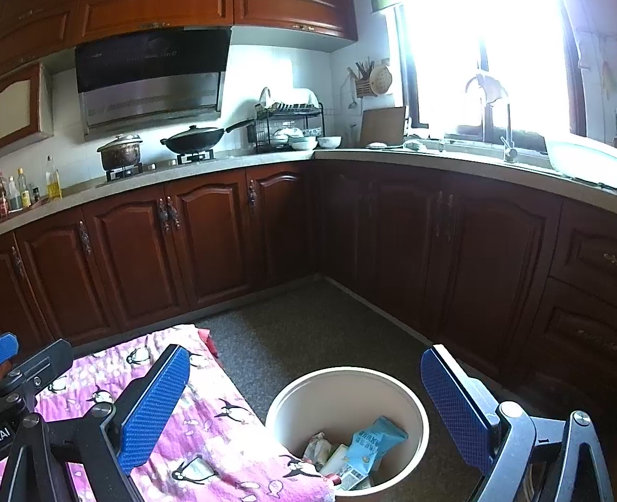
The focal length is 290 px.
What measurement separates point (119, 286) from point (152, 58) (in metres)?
1.26

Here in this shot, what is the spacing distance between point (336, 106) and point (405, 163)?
4.455 ft

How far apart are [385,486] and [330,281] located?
1503mm

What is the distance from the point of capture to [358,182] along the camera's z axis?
4.324 ft

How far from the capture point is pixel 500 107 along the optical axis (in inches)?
44.39

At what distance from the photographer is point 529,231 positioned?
27.12 inches

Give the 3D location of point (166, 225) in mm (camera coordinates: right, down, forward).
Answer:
(-662, -124, 1241)

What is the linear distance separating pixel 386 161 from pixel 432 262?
443 mm

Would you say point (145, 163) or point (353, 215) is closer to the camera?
point (353, 215)

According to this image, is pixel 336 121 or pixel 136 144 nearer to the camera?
pixel 136 144

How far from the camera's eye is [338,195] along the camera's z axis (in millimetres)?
1467

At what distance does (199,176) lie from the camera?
4.155ft

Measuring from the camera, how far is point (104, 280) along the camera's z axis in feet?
3.70

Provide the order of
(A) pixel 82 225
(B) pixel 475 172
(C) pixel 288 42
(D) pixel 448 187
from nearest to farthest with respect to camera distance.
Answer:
(B) pixel 475 172 → (D) pixel 448 187 → (A) pixel 82 225 → (C) pixel 288 42

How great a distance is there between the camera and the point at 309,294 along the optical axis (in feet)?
5.58

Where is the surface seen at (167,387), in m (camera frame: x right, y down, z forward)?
(-0.054, 0.052, 0.093)

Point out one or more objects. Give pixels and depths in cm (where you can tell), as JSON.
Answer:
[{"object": "cream round bin", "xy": [412, 408], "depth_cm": 45.5}, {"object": "light blue snack packet", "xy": [369, 443], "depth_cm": 44.7}, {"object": "pot", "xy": [120, 152], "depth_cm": 116.7}, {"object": "bright window", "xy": [481, 37]}, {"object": "pink penguin cloth", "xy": [214, 464], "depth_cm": 24.8}]

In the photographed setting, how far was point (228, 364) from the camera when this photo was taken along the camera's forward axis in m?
1.19
